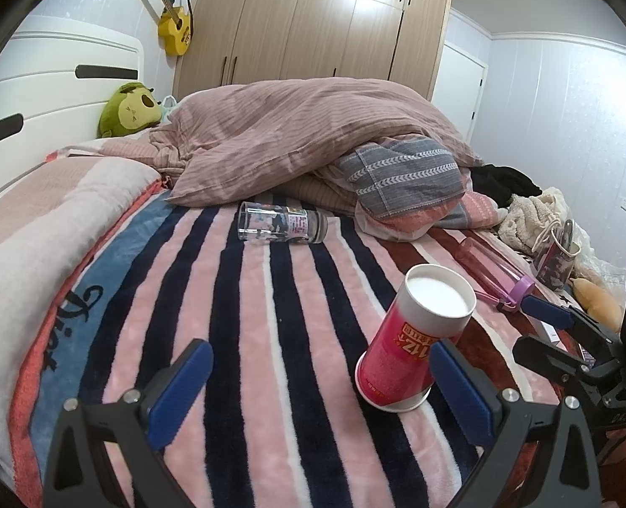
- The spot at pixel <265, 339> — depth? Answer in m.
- 0.247 meters
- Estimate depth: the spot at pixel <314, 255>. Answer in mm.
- 410 millimeters
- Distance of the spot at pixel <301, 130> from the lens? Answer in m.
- 0.515 meters
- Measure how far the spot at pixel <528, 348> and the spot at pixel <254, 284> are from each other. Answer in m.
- 0.293 meters
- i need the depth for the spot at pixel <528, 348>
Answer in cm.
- 9.9 centimeters
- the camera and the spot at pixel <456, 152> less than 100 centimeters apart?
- yes
